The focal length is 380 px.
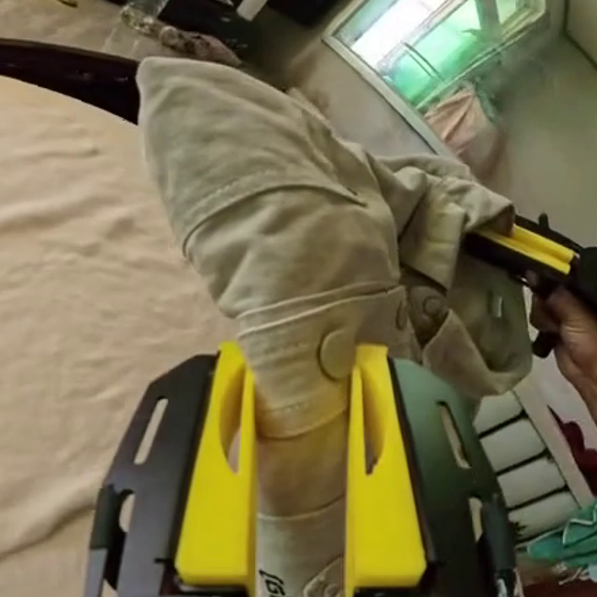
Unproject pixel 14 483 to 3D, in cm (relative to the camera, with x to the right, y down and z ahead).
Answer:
(-20.9, 12.7, 20.8)

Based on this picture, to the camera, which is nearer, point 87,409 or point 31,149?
point 87,409

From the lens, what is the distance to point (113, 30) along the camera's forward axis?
24.26 inches

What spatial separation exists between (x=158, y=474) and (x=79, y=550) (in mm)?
243

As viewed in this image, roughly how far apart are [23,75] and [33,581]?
62.5cm

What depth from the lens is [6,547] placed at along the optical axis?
177 millimetres

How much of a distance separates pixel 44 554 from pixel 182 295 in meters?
0.32

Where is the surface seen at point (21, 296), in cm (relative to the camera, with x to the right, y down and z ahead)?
(-25.0, -0.9, 29.0)

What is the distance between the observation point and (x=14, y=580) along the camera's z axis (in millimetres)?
167

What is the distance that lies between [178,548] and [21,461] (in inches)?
10.07

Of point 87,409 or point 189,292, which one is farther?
point 189,292

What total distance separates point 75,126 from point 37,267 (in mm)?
259

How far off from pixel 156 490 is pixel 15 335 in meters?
0.29

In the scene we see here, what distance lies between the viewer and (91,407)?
29.1 cm

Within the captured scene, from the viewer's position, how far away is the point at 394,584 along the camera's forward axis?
2.16 inches

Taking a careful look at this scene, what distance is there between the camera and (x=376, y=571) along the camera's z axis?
5.6 centimetres

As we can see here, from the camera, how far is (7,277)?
287 mm

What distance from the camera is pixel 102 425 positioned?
29.0 centimetres

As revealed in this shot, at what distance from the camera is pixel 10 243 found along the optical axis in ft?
1.00

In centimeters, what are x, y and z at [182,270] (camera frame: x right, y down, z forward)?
(-14.8, -3.8, 47.4)
